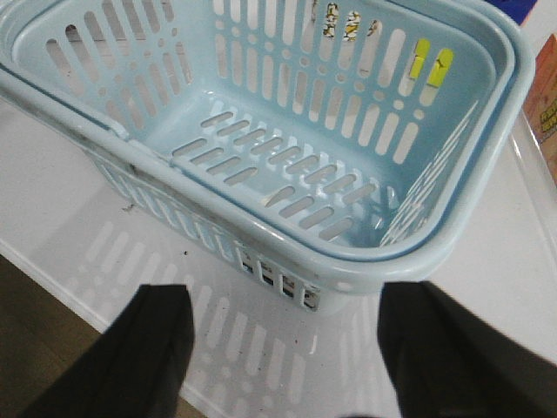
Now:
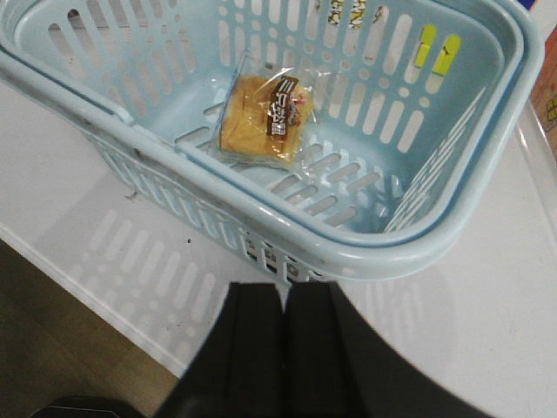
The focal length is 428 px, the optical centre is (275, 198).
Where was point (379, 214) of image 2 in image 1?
[374, 226]
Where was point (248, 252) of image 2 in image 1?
[245, 264]
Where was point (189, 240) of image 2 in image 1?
[185, 252]
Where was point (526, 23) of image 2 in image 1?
[518, 38]
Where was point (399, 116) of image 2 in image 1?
[394, 128]
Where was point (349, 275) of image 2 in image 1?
[344, 289]
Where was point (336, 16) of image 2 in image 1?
[331, 30]
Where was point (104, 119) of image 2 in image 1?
[100, 135]
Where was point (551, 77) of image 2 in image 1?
[544, 88]
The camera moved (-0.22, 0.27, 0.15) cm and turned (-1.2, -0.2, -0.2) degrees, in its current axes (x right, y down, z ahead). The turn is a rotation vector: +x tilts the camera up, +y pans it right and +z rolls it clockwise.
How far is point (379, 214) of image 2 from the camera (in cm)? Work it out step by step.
Same point in image 1: (374, 226)
Lens distortion: small
Corrected for the turn = (374, 226) rotated by (1.2, 0.2, 0.2) degrees = (375, 217)
Parallax in x = 375 - 379 = -4 px, too small to triangulate
Estimated depth: about 40.4 cm
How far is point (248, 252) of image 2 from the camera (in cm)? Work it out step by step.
Same point in image 1: (245, 264)
Lens distortion: small
Corrected for the turn = (245, 264) rotated by (1.2, 0.2, 0.2) degrees = (246, 255)
Parallax in y = 255 - 252 = 3 px, too small to triangulate
Estimated depth: about 35.3 cm
